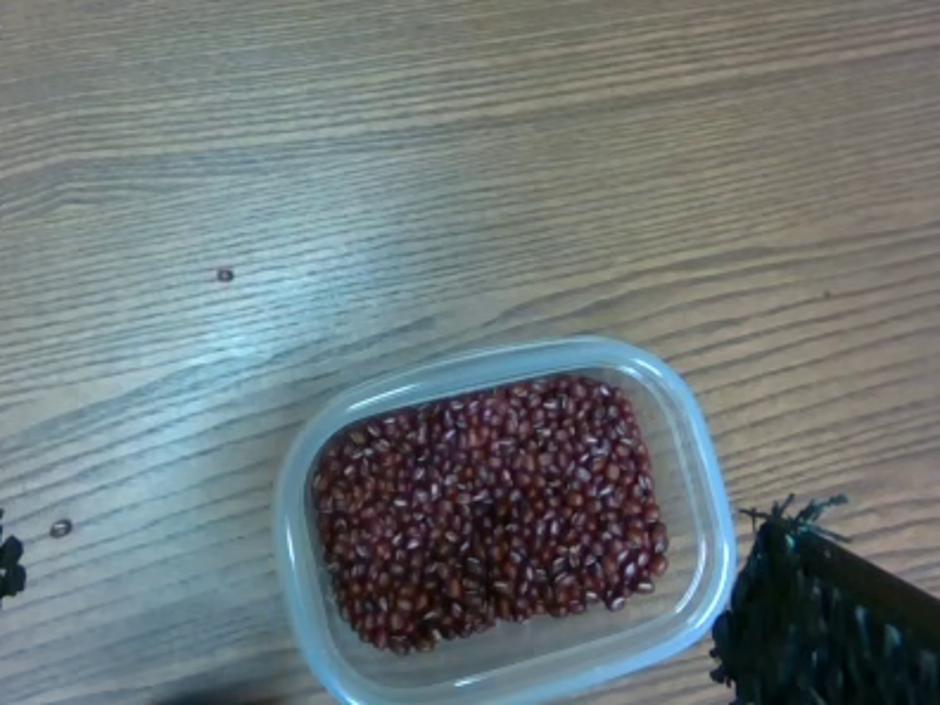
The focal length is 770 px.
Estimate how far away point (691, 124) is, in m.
0.372
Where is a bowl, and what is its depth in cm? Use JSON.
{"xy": [542, 658], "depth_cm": 27.2}
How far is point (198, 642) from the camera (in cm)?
31.9
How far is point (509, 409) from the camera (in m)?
0.311
